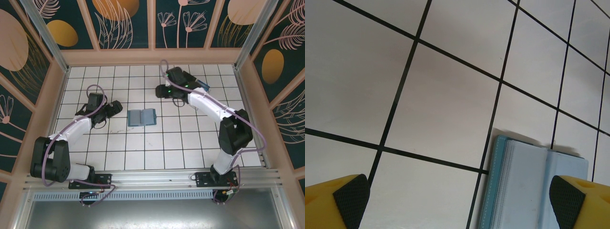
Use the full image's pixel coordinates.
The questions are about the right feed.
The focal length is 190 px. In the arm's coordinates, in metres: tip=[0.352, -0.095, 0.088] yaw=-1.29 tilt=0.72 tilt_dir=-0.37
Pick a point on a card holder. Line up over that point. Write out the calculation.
Card holder: pixel (533, 186)
Going straight down, the gripper lands at: (415, 162)
Offset right in the picture ≈ 0.127 m
Offset up in the picture ≈ -0.032 m
Picture right, in the arm's axes = (cos(yaw), sin(yaw)) = (cos(-1.29), sin(-1.29)) = (0.277, -0.961)
Picture up, in the arm's axes = (-sin(yaw), cos(yaw)) = (0.961, 0.277)
Move = offset right * picture right + offset up * picture up = 0.127 * (0.277, -0.961) + (-0.032) * (0.961, 0.277) = (0.004, -0.131) m
New position = tip + move = (0.352, -0.095) + (0.004, -0.131) = (0.356, -0.226) m
Length of the move = sqrt(0.004^2 + (-0.131)^2) = 0.131 m
Lined up before the move (within 0.02 m)? 0.131 >= 0.02, so no
